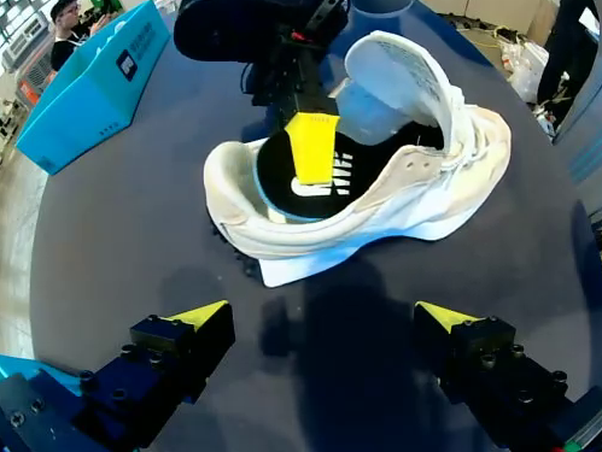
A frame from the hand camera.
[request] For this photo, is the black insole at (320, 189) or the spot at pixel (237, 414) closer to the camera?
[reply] The nearer one is the black insole at (320, 189).
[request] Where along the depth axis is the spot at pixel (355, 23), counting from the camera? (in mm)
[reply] Roughly 357 mm from the viewpoint.
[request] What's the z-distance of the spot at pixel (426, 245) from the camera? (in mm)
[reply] Roughly 211 mm from the viewpoint.
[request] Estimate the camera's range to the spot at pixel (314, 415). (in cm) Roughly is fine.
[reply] 18 cm or so.
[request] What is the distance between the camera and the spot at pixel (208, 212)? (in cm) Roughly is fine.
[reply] Roughly 26 cm from the viewpoint.
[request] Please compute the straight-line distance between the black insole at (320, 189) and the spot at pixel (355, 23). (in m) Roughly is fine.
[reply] Somewhere around 0.41 m.
